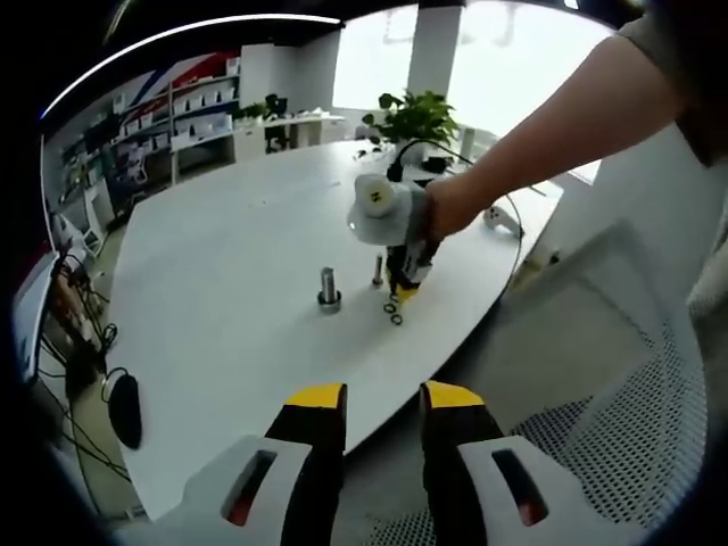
1. Which lies at a shorter distance from the camera: point <372, 75> or point <334, 258>?
Point <334, 258>.
2. Estimate how far from the lens point <253, 236> is.
0.47 meters.
3. Could you check which is nearer to the camera, point <369, 441> or point <344, 89>?
Point <369, 441>.
4. Estimate the true distance between point <224, 116> and point <344, 89>.
2.09 meters.
